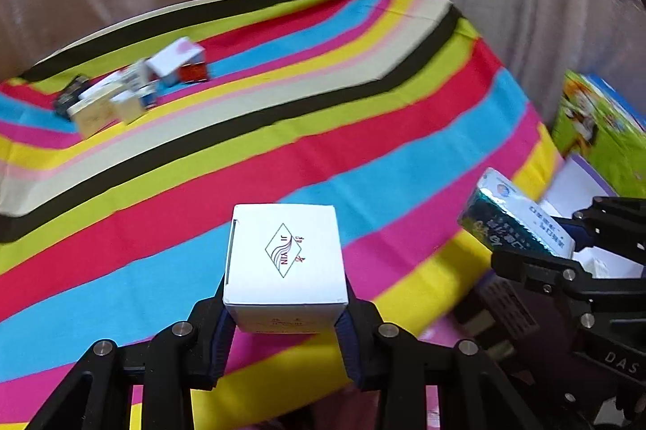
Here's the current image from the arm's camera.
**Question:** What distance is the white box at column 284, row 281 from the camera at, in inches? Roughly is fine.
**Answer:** The camera is 4 in from the white box at column 284, row 281.

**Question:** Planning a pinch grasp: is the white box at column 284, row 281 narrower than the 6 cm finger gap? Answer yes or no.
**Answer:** yes

